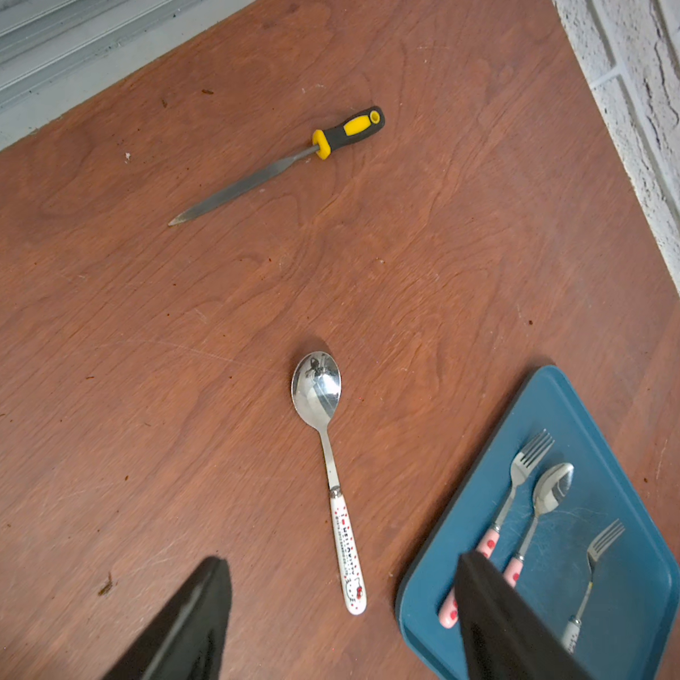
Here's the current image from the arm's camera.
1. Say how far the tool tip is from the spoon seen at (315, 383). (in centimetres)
16.6 cm
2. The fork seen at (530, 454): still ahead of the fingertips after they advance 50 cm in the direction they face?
no
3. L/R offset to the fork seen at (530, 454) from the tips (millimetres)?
right: 177 mm
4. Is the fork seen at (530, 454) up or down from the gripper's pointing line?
down
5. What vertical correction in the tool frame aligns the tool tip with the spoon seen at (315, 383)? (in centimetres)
down: 4.9 cm
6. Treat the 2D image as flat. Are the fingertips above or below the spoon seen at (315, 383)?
below
